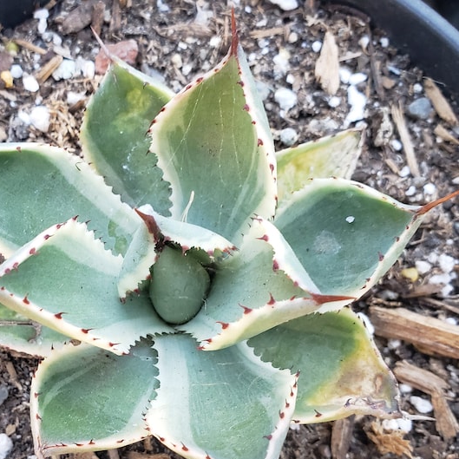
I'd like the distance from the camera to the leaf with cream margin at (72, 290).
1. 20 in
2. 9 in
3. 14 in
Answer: 2
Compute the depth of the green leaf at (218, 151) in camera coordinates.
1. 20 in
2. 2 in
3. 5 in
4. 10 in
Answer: 4
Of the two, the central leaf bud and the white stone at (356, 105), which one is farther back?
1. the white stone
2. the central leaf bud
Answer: 1
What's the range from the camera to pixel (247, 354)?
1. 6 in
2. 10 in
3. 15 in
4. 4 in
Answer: 2
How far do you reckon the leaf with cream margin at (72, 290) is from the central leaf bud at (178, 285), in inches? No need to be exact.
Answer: 1 in
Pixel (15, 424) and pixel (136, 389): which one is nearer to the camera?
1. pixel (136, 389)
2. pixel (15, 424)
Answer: 1
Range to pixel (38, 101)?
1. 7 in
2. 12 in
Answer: 2
